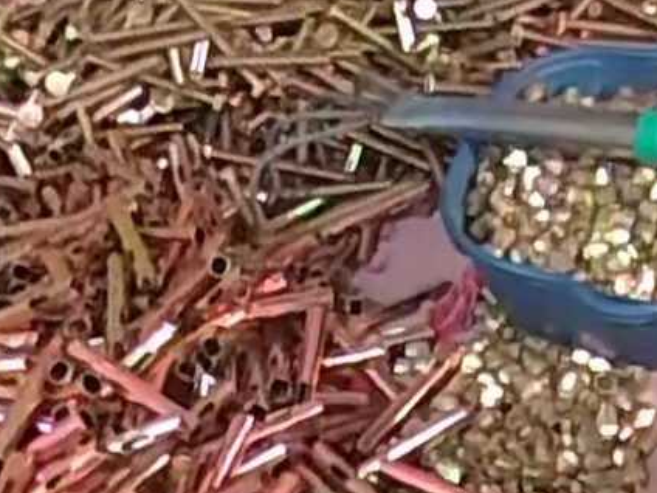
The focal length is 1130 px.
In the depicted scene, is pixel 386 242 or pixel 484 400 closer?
pixel 484 400

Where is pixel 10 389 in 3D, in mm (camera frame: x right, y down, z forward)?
(-155, 70, 567)

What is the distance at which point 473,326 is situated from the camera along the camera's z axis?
66.4cm

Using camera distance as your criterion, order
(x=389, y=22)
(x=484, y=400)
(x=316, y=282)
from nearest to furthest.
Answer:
1. (x=484, y=400)
2. (x=316, y=282)
3. (x=389, y=22)

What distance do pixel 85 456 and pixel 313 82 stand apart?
1.223 ft

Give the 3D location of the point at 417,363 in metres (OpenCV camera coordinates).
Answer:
(0.050, 0.066, 0.634)

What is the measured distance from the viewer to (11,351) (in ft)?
1.913

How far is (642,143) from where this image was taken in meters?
0.583

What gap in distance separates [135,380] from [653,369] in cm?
27.2

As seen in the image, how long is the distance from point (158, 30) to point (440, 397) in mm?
367

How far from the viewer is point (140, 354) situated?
567 mm

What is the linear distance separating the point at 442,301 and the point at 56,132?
0.321m

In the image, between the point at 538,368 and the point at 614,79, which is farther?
the point at 614,79

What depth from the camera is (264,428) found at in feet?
1.795

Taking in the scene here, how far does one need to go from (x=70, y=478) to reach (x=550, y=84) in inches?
14.56

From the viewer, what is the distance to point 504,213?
61.9 centimetres

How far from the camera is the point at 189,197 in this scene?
2.250 feet

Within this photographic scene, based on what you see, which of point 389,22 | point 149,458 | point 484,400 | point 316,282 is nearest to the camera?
point 149,458

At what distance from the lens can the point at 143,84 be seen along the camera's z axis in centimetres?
80.9

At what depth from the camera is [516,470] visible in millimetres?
540

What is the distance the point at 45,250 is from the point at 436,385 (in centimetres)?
23.4

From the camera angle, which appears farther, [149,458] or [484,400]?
[484,400]

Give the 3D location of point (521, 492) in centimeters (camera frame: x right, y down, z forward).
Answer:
(9.2, 11.8, 53.2)
